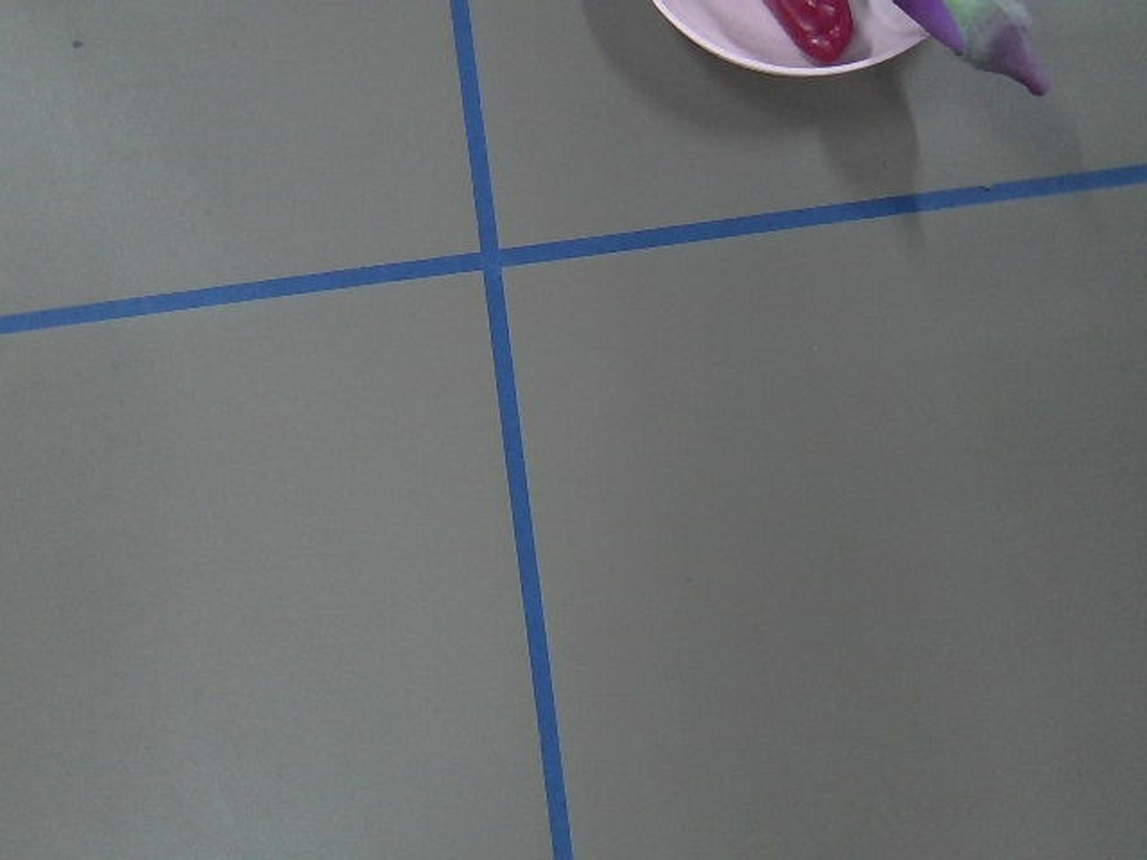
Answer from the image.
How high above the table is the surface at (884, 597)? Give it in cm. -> 0.0
